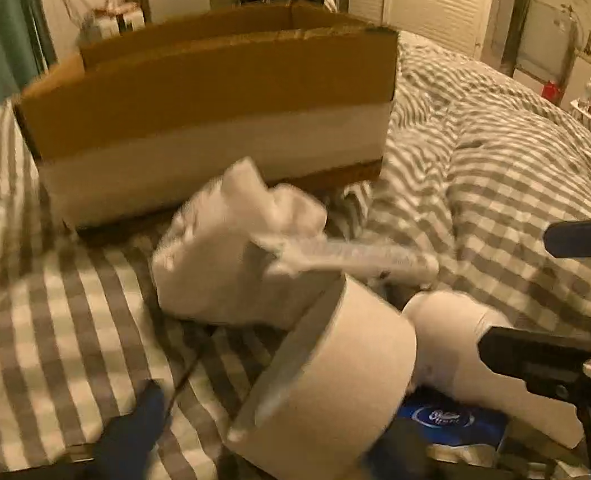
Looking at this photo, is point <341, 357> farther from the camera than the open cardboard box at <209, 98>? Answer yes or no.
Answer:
No
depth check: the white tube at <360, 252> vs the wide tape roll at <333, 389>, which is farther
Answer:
Seen from the camera, of the white tube at <360, 252> and the wide tape roll at <333, 389> the further one is the white tube.
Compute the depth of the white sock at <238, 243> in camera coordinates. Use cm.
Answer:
The camera is separated from the white sock at <238, 243> by 13.6cm.
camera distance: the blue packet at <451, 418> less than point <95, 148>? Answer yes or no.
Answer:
Yes
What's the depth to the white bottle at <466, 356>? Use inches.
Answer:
The white bottle at <466, 356> has a depth from the camera of 4.7in.
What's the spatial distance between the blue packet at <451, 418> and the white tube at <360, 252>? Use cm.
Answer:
The actual distance between the blue packet at <451, 418> and the white tube at <360, 252> is close to 8.0cm.
